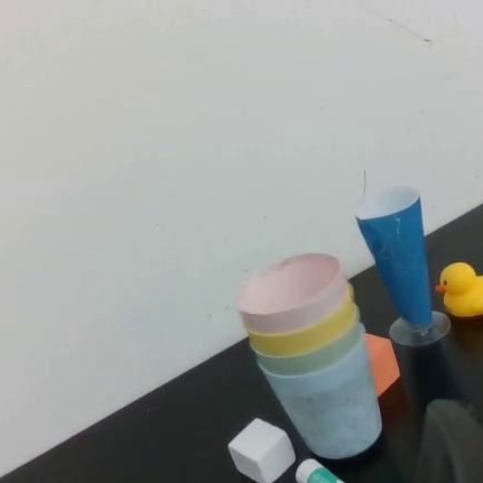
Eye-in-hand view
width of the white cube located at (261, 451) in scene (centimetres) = 4.7
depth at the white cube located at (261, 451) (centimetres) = 50.0
